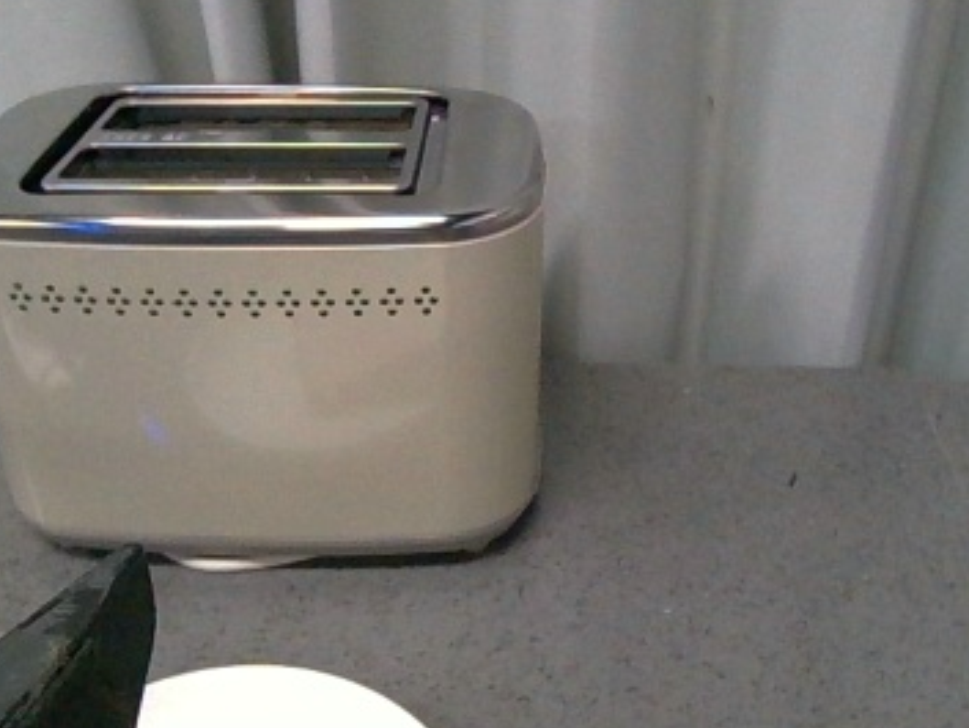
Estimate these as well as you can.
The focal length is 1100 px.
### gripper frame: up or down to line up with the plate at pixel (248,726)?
In the gripper's frame, pointing straight at the plate at pixel (248,726) requires the gripper to move down.

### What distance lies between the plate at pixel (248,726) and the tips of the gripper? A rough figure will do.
Measured from the fingertips, the plate at pixel (248,726) is 0.37 m away.

